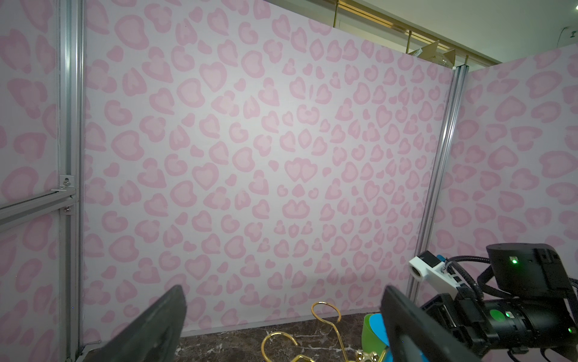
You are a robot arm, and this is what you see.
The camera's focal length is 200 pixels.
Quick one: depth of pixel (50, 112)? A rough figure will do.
43cm
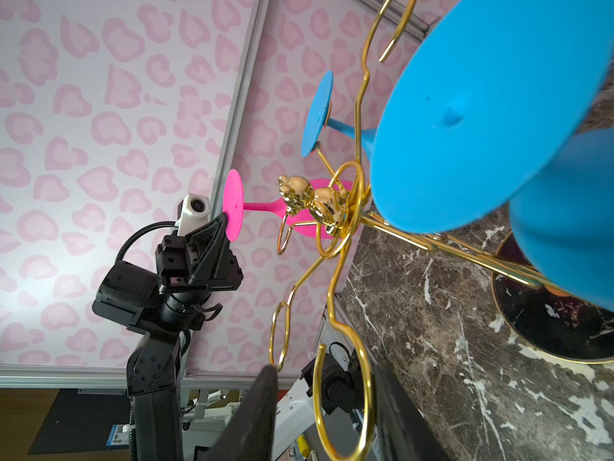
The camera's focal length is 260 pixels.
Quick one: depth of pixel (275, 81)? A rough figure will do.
64cm
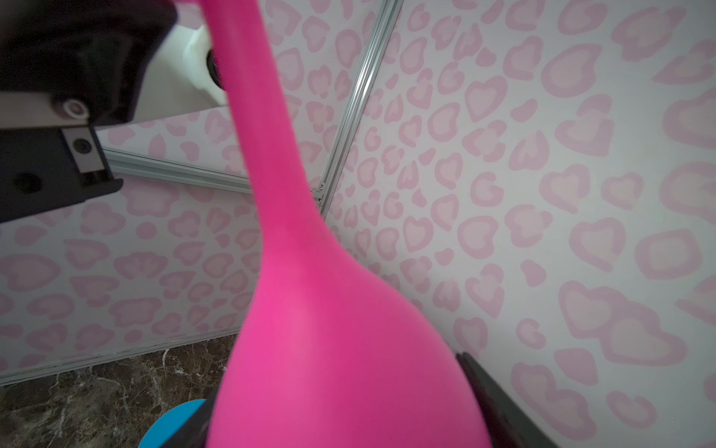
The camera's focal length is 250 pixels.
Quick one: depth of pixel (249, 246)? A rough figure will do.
67cm
